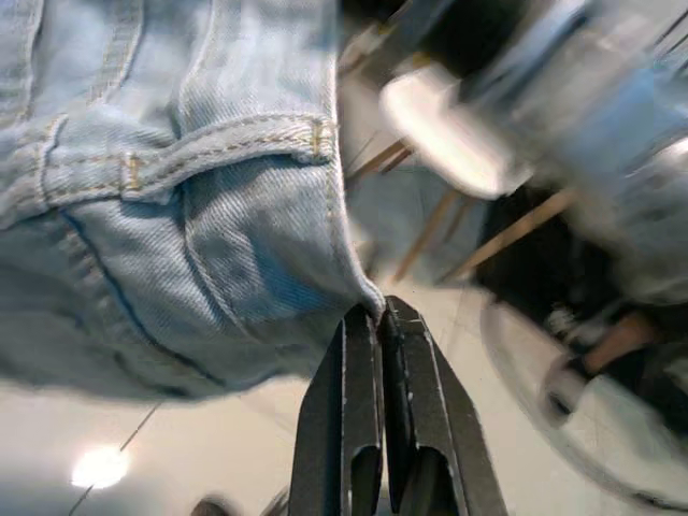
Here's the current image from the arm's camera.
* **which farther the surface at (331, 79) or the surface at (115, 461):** The surface at (115, 461)
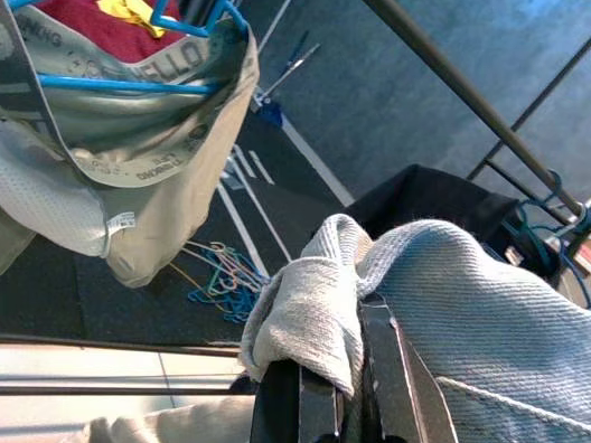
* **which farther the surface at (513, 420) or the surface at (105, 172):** The surface at (105, 172)
